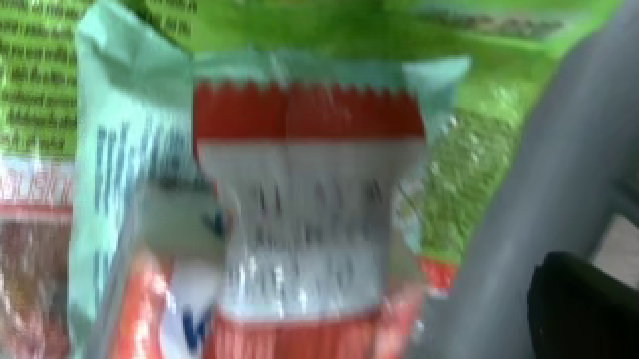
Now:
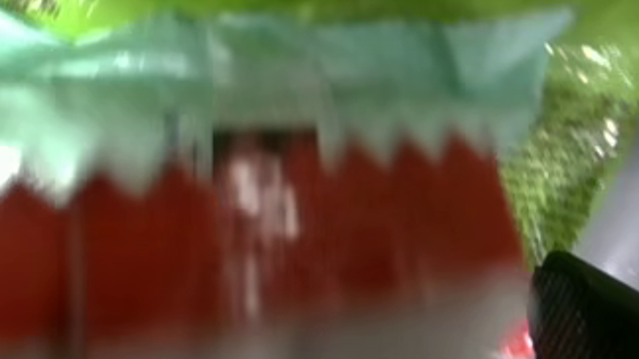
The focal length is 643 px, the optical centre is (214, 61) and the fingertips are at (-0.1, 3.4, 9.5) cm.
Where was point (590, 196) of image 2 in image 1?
[488, 184]
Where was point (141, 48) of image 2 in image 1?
[237, 63]
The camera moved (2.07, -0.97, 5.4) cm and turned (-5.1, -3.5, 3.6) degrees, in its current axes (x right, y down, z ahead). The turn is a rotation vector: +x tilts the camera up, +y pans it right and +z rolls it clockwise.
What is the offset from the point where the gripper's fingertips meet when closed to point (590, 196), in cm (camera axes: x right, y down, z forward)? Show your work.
Same point in image 1: (488, 184)
Lens distortion: small
Corrected for the turn = (488, 184) rotated by (5.1, 3.5, -3.6) degrees = (538, 109)
Disparity in y = 109 - 196 = -87 px
Pixels from centre = 109 - 61 = 48 px
Depth = (focal length · move down - pixels from centre · move ahead) / disparity = (643 · (-0.97) - 48 · 5.4) / (-87) = (-623.71 - 259.2) / (-87) = -882.91 / (-87) = 10.1 cm
Right of the camera = (x - centre x) · depth / focal length = (590 - 214) · 10.1 / 643 = 5.9 cm
Down from the camera = (y - centre y) · depth / focal length = (196 - 61) · 10.1 / 643 = 2.1 cm
From the fingertips = (right, down, depth) - fingertips = (5.9, 2.1, 10.1) - (-0.1, 3.4, 9.5) = (6.0, -1.3, 0.6) cm
Between the fingers? no
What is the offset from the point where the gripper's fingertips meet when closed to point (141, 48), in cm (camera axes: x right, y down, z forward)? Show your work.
Same point in image 1: (237, 63)
Lens distortion: small
Corrected for the turn = (237, 63) rotated by (5.1, 3.5, -3.6) degrees = (275, 3)
Disparity in x = 275 - 141 = 134 px
Pixels from centre = 275 - 214 = 61 px
Depth = (focal length · move right - pixels from centre · move ahead) / disparity = (643 · 2.07 - 61 · 5.4) / 134 = (1331.01 - 329.4) / 134 = 1001.61 / 134 = 7.5 cm
Right of the camera = (x - centre x) · depth / focal length = (141 - 214) · 7.5 / 643 = -0.9 cm
Down from the camera = (y - centre y) · depth / focal length = (48 - 61) · 7.5 / 643 = -0.2 cm
From the fingertips = (right, down, depth) - fingertips = (-0.9, -0.2, 7.5) - (-0.1, 3.4, 9.5) = (-0.8, -3.6, -2.0) cm
Between the fingers? no
